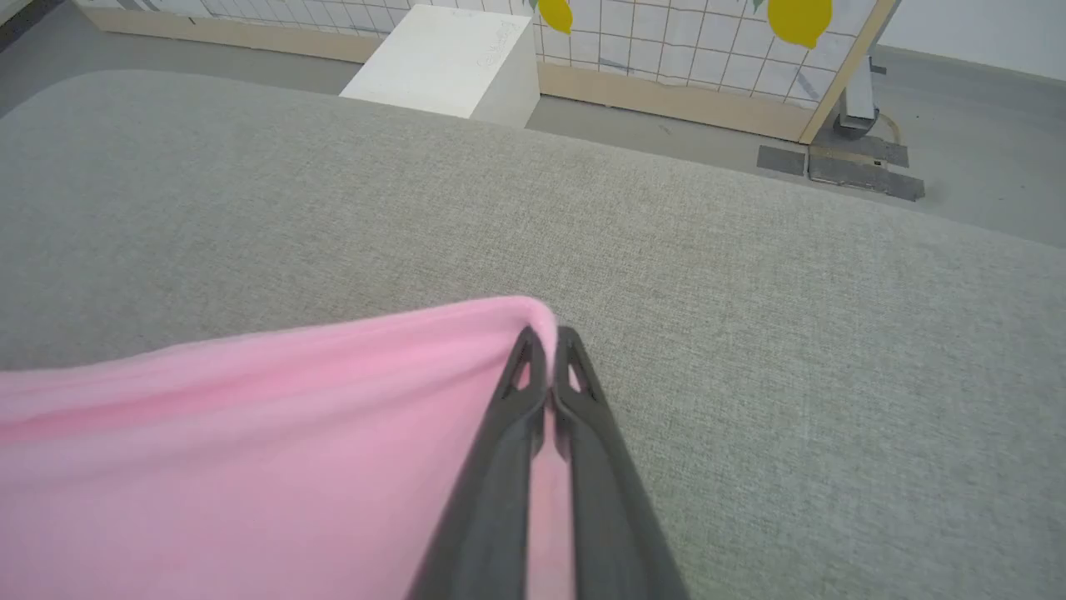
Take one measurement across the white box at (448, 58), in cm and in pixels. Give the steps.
True span ≈ 25.9 cm
Edges: (379, 46), (537, 74)
Apparent span = √((537 − 379)² + (74 − 46)²) = 160 px
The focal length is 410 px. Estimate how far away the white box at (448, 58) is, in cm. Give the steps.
Depth = focal length × true span / apparent span = 410 × 25.9 / 160 = 66.4 cm
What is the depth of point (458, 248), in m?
0.189
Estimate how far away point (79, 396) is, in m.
0.143
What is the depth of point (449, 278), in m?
0.180
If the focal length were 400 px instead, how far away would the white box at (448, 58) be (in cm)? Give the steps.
Depth = focal length × true span / apparent span = 400 × 25.9 / 160 = 64.8 cm
